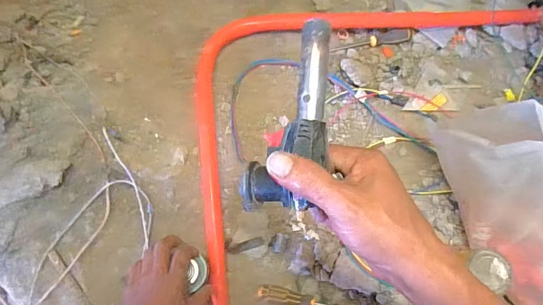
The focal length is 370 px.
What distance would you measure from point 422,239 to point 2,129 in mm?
651

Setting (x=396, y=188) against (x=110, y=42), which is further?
(x=110, y=42)

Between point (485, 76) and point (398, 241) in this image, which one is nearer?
point (398, 241)

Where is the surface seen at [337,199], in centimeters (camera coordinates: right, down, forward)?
(4.5, 3.2, 24.6)

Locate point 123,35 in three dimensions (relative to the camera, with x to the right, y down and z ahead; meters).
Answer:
(-0.299, -0.235, 0.777)

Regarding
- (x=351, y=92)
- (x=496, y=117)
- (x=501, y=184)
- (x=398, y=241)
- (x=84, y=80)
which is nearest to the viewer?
(x=398, y=241)

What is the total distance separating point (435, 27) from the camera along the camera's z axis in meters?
0.909

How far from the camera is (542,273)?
1.997 feet

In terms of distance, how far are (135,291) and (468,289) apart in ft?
1.408

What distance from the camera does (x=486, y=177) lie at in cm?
59.9

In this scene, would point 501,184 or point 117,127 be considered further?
point 117,127

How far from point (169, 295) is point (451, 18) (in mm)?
883

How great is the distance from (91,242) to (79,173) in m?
0.127

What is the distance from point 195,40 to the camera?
0.791 metres

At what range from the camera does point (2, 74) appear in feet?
2.585

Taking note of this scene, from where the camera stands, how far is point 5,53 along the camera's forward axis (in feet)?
2.664

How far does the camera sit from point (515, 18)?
933 mm

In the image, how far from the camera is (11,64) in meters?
0.804

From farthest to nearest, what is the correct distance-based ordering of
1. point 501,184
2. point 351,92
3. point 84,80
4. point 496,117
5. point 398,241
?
point 351,92 → point 84,80 → point 496,117 → point 501,184 → point 398,241

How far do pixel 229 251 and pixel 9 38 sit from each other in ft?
2.165

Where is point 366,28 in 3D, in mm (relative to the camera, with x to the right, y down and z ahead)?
(227, -292, 899)

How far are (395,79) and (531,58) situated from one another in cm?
36.6

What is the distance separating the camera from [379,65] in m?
0.872
